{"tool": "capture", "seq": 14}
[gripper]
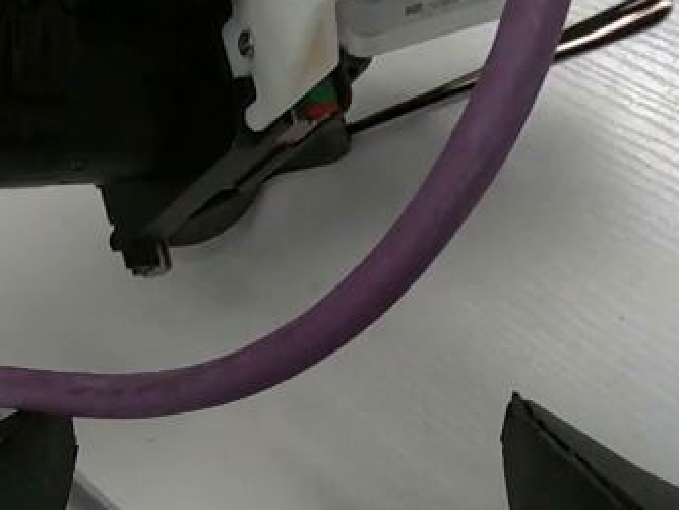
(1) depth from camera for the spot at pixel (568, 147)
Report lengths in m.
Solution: 0.273
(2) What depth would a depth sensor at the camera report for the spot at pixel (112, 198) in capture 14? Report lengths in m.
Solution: 0.225
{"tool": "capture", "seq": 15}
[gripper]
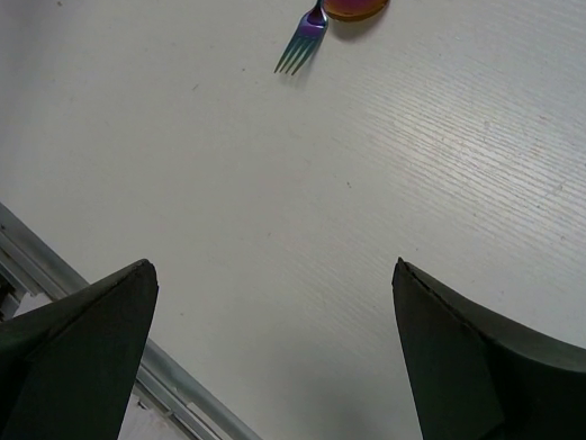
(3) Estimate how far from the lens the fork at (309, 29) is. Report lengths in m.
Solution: 0.340
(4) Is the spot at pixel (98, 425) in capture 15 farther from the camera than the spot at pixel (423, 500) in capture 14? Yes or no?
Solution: No
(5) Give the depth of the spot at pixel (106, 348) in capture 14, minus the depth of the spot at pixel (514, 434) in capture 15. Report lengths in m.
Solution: 0.278
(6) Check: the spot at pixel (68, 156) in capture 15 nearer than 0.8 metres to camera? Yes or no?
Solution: Yes
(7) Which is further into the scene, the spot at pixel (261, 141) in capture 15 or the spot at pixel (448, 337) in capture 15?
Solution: spot at pixel (261, 141) in capture 15
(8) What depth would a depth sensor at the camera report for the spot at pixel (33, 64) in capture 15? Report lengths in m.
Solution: 0.454
